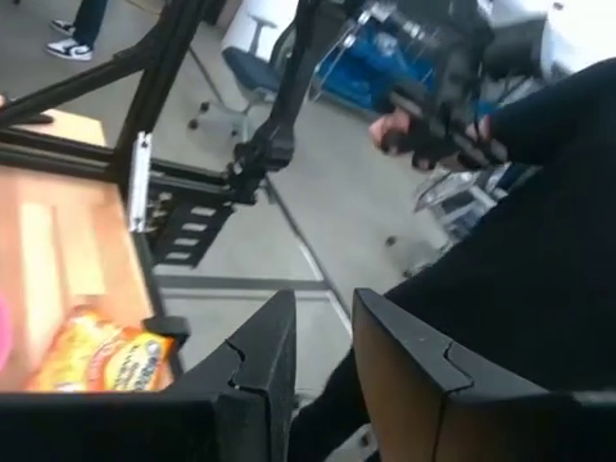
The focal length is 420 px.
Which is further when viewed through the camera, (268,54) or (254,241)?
(268,54)

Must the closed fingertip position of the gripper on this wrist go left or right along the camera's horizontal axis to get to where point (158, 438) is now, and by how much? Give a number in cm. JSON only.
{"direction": "left", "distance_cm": 1.8}

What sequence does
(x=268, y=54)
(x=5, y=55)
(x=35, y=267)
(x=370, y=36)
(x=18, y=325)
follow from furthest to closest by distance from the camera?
(x=370, y=36), (x=268, y=54), (x=5, y=55), (x=35, y=267), (x=18, y=325)

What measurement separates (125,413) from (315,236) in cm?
265.8

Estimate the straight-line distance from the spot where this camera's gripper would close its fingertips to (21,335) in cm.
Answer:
44.2

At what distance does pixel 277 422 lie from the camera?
6.5 centimetres

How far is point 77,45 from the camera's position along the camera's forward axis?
9.166 feet

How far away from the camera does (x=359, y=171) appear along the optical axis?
4.145 m

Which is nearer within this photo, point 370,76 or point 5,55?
point 5,55

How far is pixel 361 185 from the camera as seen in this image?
3.892 m

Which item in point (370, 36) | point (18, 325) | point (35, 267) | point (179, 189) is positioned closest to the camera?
point (18, 325)

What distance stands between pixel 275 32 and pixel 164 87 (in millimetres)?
2716

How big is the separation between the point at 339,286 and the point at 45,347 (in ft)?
6.747

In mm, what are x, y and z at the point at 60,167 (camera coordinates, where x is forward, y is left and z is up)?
(621, 380, 98)

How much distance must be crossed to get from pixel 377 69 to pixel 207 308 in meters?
4.245

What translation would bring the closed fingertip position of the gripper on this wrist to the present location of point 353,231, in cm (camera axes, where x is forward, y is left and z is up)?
(296.8, -32.5, 1.5)

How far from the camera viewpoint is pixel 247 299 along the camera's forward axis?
74.93 inches

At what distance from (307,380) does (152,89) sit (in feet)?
4.688

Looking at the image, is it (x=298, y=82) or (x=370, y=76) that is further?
(x=370, y=76)

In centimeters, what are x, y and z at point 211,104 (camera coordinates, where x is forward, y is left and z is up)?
(325.2, 76.5, 99.5)

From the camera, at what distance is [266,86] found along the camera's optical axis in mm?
2792

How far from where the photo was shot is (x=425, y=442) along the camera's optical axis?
2.52 inches

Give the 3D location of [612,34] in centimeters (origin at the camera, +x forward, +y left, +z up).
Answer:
(393.0, -280.8, 181.7)

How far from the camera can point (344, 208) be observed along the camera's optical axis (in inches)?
129.65

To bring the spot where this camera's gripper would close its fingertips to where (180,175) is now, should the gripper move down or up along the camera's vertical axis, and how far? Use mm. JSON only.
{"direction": "up", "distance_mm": 126}

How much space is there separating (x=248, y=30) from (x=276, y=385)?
3360mm

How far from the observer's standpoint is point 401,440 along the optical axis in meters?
0.074
